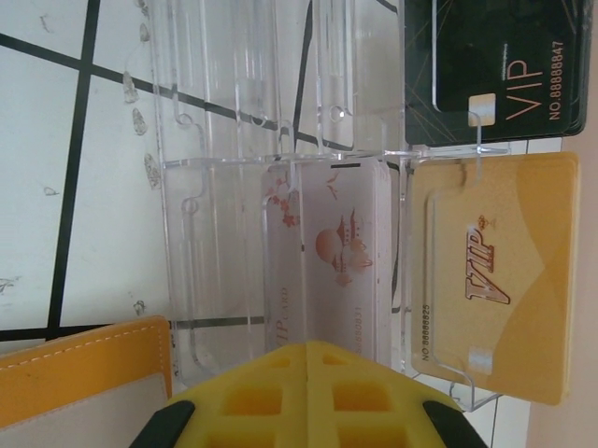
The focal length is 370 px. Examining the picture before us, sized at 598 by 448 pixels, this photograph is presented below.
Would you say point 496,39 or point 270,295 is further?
point 270,295

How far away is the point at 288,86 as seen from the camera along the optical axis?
7.48 inches

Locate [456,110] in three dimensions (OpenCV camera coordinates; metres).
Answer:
(0.057, -0.043, 0.133)

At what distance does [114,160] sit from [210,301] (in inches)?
2.89

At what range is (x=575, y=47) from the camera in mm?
113

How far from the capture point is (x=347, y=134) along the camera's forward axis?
218 millimetres

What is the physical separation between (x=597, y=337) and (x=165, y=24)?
1.724 ft

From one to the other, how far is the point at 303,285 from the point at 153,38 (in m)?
0.12

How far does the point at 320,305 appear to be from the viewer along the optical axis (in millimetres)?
137

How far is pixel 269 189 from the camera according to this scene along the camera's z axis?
149 millimetres

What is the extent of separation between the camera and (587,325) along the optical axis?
0.43 m

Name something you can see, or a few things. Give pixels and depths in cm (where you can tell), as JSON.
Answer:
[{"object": "gold card", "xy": [495, 272], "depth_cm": 13.2}, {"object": "clear tray", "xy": [225, 188]}, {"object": "white card", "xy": [331, 252], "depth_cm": 13.2}, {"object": "black card", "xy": [486, 65], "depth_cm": 12.7}, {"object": "orange wallet", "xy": [84, 365], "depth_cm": 12.6}]

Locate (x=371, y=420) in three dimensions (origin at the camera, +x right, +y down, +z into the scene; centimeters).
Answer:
(1.2, 3.1, 5.8)

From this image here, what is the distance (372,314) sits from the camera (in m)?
0.13

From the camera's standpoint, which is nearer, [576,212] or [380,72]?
[576,212]

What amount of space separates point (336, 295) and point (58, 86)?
12.4cm

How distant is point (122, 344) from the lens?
0.13 meters

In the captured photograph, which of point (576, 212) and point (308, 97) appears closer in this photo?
point (576, 212)
